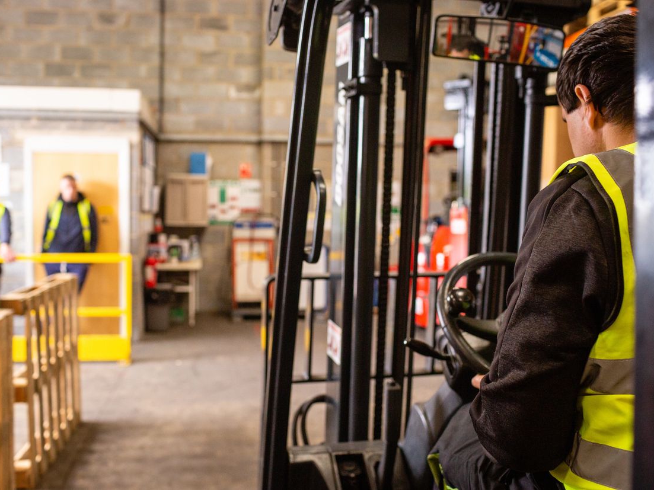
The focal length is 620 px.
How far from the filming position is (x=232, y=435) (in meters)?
4.75

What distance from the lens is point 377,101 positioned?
8.07 feet

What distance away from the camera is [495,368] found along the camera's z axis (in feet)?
3.81

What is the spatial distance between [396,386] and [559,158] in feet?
16.0

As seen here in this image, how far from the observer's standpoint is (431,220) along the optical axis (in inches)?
353

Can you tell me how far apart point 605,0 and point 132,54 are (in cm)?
736

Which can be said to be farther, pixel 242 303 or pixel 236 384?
pixel 242 303

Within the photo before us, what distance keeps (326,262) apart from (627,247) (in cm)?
871

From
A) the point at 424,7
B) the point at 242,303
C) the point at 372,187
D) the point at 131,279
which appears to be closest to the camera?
the point at 424,7

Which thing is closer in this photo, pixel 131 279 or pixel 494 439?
pixel 494 439

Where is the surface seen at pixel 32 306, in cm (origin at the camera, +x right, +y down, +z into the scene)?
(-190, 40, 399)

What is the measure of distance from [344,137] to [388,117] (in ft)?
1.75

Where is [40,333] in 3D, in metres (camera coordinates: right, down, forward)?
(-1.92, 0.59, 4.15)

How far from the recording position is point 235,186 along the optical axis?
34.6ft

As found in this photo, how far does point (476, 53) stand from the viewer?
204 centimetres

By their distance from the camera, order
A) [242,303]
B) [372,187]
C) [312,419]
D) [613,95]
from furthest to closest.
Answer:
[242,303]
[312,419]
[372,187]
[613,95]

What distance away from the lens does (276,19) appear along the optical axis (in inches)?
97.1

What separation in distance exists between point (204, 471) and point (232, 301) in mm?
6209

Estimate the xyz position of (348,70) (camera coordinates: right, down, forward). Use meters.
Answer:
(0.09, -0.72, 2.56)

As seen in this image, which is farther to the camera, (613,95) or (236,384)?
(236,384)

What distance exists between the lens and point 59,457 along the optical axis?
14.2 ft

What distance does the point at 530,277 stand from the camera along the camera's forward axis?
1054mm

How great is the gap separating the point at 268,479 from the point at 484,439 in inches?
38.5
